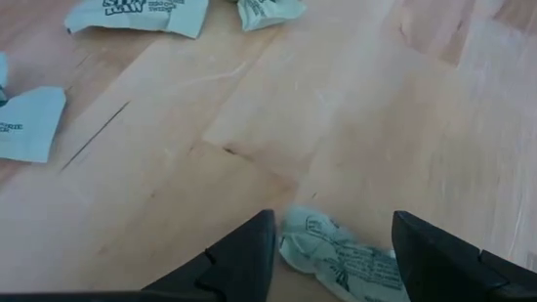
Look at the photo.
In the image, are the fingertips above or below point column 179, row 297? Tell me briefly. In the image, the fingertips are above point column 179, row 297.
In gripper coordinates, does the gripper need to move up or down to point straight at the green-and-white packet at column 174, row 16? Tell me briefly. Move the gripper up.
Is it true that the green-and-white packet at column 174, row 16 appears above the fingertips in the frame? Yes.
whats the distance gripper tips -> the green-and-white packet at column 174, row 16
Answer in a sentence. Measured at the fingertips, my distance to the green-and-white packet at column 174, row 16 is 11.8 centimetres.
